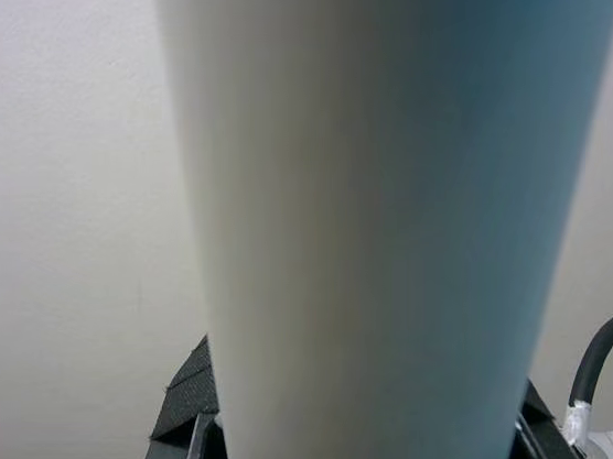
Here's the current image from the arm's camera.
depth of the spot at (33, 64)
=> roughly 37.8cm
depth of the spot at (168, 236)
=> roughly 42.8cm
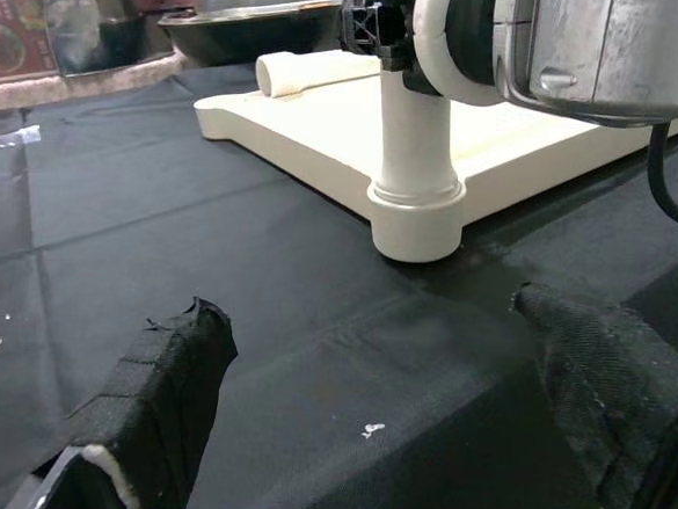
depth of the spot at (311, 118)
=> roughly 43.4cm
depth of the spot at (522, 71)
=> roughly 14.6cm
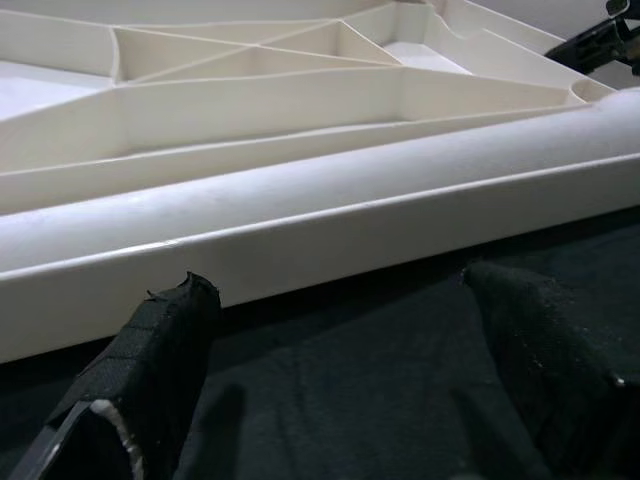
depth of the spot at (263, 313)
=> roughly 14.9cm
depth of the spot at (579, 75)
=> roughly 24.5cm
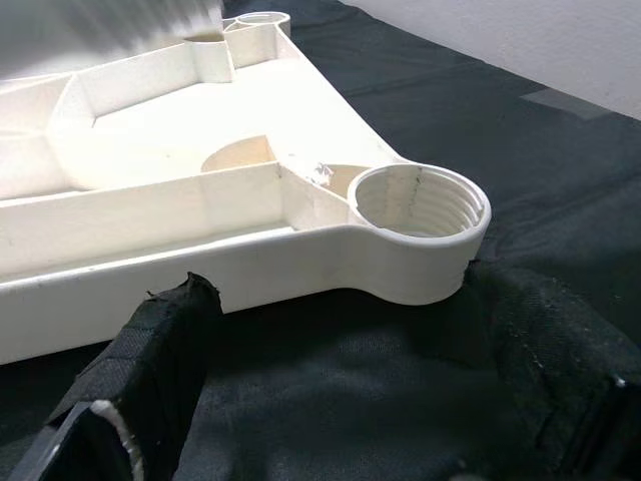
depth of the spot at (393, 132)
=> roughly 28.6cm
depth of the spot at (85, 314)
=> roughly 14.2cm
